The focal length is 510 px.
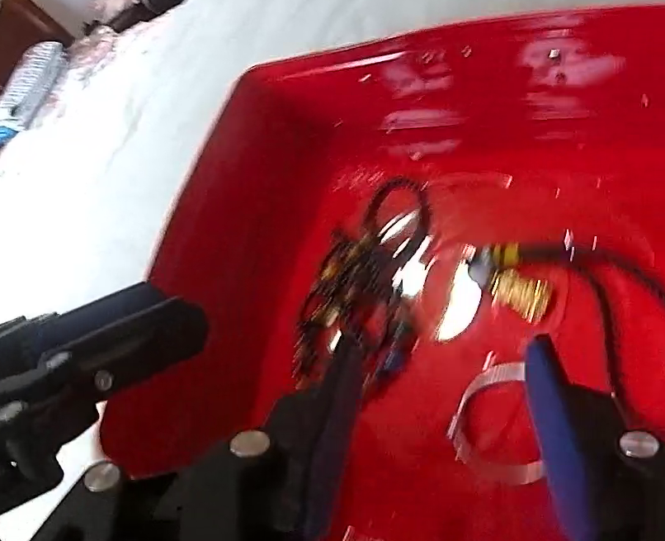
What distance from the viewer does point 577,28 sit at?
0.174 meters

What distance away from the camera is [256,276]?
29.2cm

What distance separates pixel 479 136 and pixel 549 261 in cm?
8.3

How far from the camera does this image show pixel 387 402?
21.9 centimetres

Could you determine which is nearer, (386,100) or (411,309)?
(411,309)

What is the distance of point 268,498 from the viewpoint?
2.96 inches

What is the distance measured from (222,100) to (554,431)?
0.396 meters

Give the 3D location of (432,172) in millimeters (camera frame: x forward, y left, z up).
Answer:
(257, -52, 51)

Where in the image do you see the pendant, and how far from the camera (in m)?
(520, 291), 0.203 m

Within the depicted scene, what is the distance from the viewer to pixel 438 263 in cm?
23.4

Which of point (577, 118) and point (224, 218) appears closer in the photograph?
point (577, 118)

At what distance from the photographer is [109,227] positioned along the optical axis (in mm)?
433

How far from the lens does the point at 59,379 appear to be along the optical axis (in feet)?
0.378

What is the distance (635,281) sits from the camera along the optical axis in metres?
0.177

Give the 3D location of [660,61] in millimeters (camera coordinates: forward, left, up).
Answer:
(167, -135, 88)

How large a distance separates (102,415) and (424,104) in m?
0.228

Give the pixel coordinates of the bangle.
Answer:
(492,429)

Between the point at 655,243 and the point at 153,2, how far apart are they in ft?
8.256

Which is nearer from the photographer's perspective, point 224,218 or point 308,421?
point 308,421
